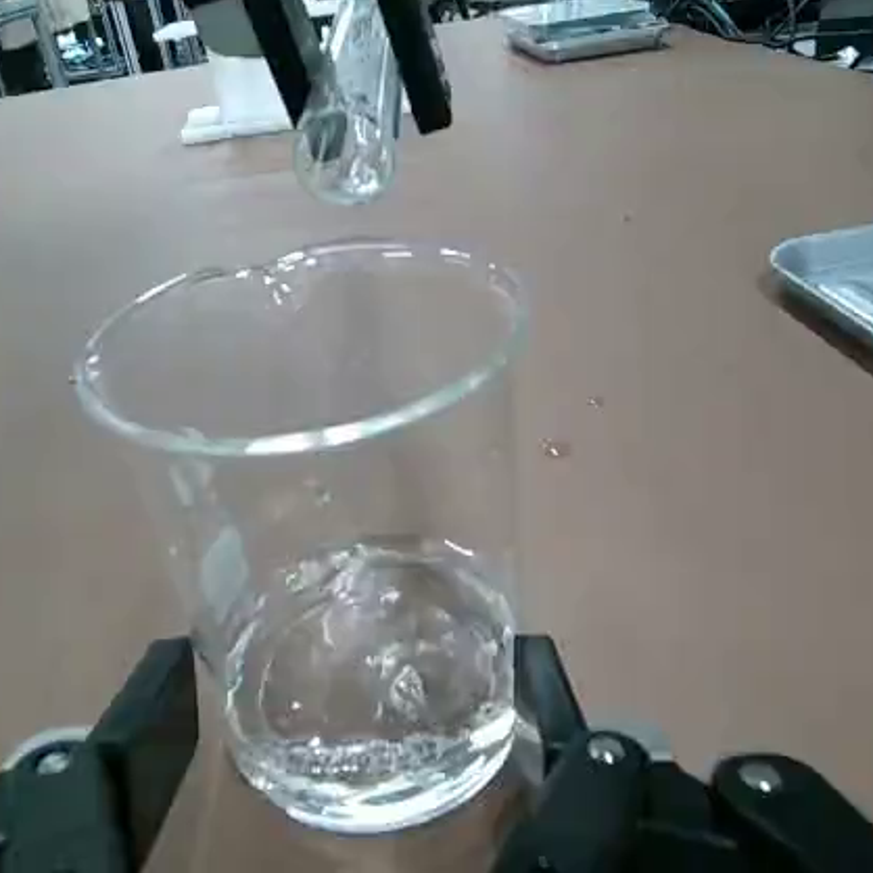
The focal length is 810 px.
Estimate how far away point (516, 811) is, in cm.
16.0
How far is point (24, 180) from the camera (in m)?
0.713
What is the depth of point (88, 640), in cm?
21.6
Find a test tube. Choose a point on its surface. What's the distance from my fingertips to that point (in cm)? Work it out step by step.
Where the fingertips would meet: at (361, 658), depth ≈ 15.6 cm
Test tube: at (349, 122), depth ≈ 20.5 cm
Forward = object depth - fingertip depth = 20.5 - 15.6 = 4.9 cm
Right of the fingertips ≈ -0.6 cm
Down from the fingertips ≈ -11.9 cm
Distance = √(forward² + right² + down²) = √(4.9² + (-0.6)² + (-11.9)²) = 12.9 cm
